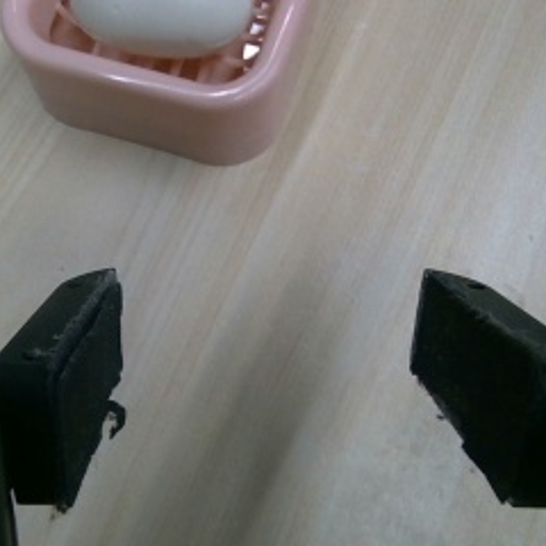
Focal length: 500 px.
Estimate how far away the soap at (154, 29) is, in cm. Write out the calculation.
Actual span ~ 4.6 cm
Edge pixels: (83, 29), (246, 29)
Apparent span = 246 - 83 = 163 px
Depth = focal length * actual span / apparent span = 500 * 4.6 / 163 = 14.1 cm
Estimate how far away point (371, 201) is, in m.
0.16
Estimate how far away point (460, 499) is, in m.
0.14
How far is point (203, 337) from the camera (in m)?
0.15
